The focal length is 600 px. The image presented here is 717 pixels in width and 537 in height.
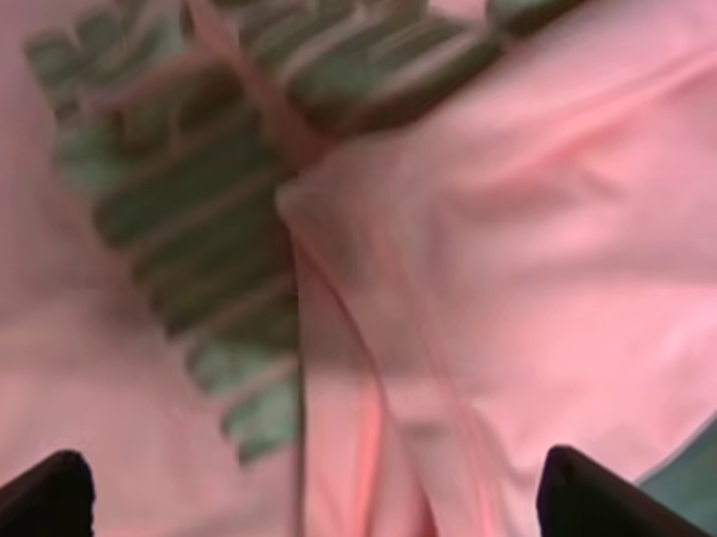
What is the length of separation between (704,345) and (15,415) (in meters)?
0.21

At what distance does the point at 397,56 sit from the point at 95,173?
0.10 m

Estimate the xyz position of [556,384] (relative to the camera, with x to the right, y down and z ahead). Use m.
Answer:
(0.058, 0.034, 0.183)

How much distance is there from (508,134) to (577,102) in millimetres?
22

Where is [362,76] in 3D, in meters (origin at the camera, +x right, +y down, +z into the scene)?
(0.001, -0.058, 0.183)

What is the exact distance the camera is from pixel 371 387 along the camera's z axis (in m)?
0.18

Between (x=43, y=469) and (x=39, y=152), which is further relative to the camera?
(x=39, y=152)

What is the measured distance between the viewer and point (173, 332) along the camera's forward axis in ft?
0.59

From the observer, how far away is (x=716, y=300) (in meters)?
0.18

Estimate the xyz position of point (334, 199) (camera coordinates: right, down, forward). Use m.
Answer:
(-0.008, -0.021, 0.182)

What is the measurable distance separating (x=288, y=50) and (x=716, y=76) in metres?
0.13

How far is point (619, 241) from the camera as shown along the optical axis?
7.21 inches

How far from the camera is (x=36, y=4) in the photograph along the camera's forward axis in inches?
7.26

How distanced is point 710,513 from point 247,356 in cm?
14.2

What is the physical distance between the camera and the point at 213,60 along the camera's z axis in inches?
7.22

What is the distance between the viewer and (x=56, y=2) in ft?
0.60

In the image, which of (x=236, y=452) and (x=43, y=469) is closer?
(x=43, y=469)

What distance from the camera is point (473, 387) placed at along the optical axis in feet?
0.60

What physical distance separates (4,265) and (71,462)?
121 millimetres

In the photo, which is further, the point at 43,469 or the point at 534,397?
the point at 534,397

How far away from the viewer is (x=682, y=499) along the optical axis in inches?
7.18
